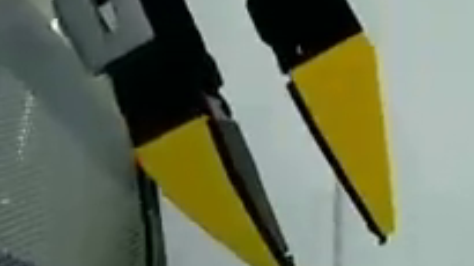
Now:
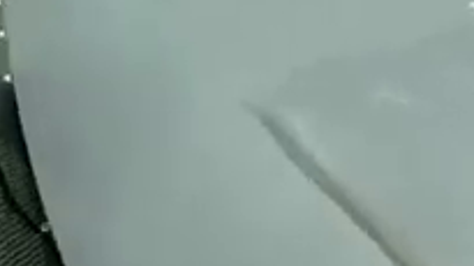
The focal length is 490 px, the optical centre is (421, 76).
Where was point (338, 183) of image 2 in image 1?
out of view
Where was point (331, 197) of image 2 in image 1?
out of view
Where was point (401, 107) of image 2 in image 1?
out of view
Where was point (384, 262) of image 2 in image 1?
out of view
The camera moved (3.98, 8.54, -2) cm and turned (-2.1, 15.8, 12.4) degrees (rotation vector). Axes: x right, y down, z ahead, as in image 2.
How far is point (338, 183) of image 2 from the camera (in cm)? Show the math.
Match in image 1: out of view, so can't triangulate
Depth by eye ≈ 26.0 cm
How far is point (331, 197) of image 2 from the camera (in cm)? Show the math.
Match in image 1: out of view, so can't triangulate
Depth by eye ≈ 25.2 cm
